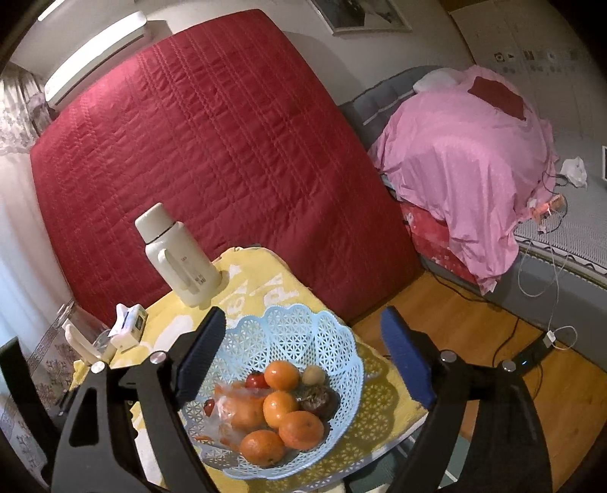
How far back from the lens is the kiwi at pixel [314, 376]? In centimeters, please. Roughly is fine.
Estimated at 23 cm.
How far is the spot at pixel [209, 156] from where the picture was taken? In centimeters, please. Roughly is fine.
The spot at pixel [209, 156] sits about 96 cm away.
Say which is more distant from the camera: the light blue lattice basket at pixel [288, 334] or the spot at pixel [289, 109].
Farther: the spot at pixel [289, 109]
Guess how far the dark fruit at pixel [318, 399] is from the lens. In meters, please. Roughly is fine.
Around 0.19 m.
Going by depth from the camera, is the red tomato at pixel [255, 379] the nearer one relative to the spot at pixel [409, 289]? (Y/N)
Y
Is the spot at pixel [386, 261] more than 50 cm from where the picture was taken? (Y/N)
Y
